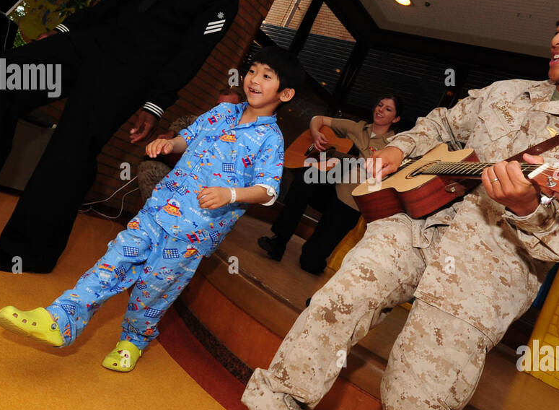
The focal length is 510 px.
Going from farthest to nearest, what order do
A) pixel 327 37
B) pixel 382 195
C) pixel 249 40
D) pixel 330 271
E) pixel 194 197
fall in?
pixel 327 37 → pixel 249 40 → pixel 330 271 → pixel 194 197 → pixel 382 195

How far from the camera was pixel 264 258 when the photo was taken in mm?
3957

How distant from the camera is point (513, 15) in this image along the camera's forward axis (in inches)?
210

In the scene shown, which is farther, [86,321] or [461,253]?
[86,321]

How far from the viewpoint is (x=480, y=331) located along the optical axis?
1.54 metres

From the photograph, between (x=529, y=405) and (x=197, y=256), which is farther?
(x=529, y=405)

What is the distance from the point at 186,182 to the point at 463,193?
118cm

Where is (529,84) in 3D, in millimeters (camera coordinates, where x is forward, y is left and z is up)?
(1967, -1009, 485)

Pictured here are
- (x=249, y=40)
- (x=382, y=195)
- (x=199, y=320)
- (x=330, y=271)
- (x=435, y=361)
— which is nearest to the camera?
(x=435, y=361)

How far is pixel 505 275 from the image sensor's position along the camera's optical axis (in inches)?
62.6

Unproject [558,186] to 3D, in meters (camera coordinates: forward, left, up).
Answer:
(1.34, -0.77, 0.05)

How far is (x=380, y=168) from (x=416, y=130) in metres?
0.34

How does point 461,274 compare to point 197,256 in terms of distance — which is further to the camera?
point 197,256

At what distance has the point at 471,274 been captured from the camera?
160 centimetres

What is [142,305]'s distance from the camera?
7.43 ft

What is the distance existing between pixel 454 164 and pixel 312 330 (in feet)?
2.55

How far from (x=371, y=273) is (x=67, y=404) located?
110 centimetres

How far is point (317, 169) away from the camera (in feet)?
13.9

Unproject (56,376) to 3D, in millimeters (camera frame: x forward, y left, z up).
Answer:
(1968, 792, -619)

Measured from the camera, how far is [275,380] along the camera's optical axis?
62.3 inches

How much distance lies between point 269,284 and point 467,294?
1.52m

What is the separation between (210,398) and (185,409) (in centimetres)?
19

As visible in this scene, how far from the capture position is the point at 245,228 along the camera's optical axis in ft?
17.6
